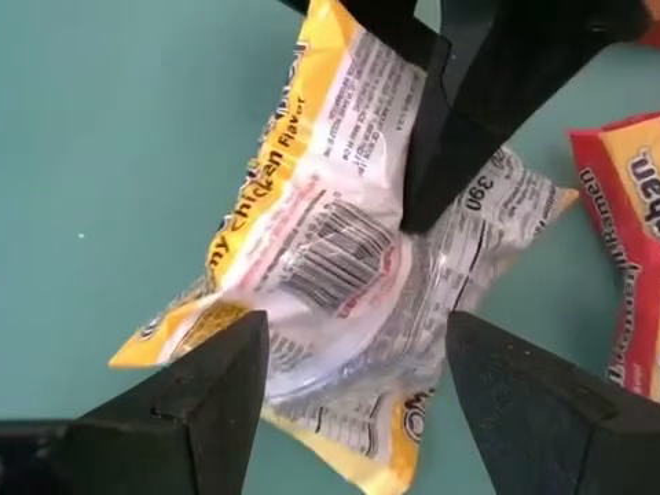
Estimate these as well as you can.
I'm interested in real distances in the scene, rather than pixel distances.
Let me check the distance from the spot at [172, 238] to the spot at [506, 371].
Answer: The segment joining the spot at [172, 238] and the spot at [506, 371] has a length of 142 millimetres.
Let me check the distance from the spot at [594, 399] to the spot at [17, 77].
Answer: The segment joining the spot at [594, 399] and the spot at [17, 77] has a length of 233 millimetres.
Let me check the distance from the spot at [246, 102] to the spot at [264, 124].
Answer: The segment joining the spot at [246, 102] and the spot at [264, 124] has a length of 14 millimetres.
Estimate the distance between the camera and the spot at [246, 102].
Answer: The spot at [246, 102] appears at a camera distance of 206 millimetres.
